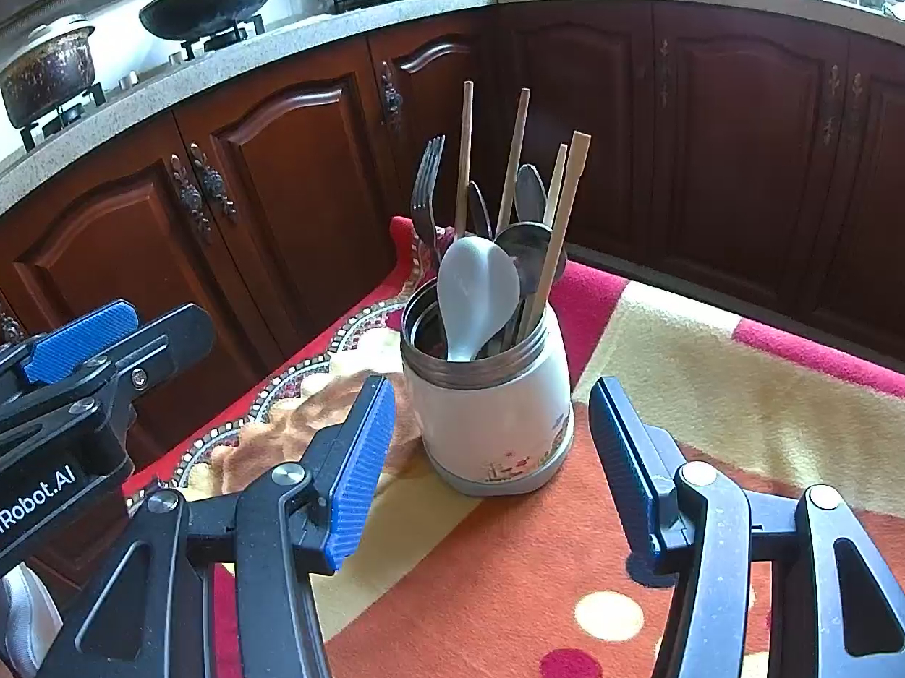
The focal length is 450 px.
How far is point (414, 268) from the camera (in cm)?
49.6
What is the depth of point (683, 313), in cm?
31.6
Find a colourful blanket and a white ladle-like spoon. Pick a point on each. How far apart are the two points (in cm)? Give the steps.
Colourful blanket: pixel (735, 413), depth ≈ 27.2 cm
White ladle-like spoon: pixel (474, 290), depth ≈ 24.6 cm
Offset across the image ≈ 20.4 cm
Depth offset = 27.2 - 24.6 = 2.6 cm
Straight-line distance = √(offset across the image² + depth offset²) = √(20.4² + 2.6²) = 20.6 cm
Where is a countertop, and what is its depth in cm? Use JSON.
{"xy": [337, 29], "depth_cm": 69.0}
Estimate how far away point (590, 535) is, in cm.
24.5
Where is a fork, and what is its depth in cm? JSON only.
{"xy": [427, 196], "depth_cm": 25.3}
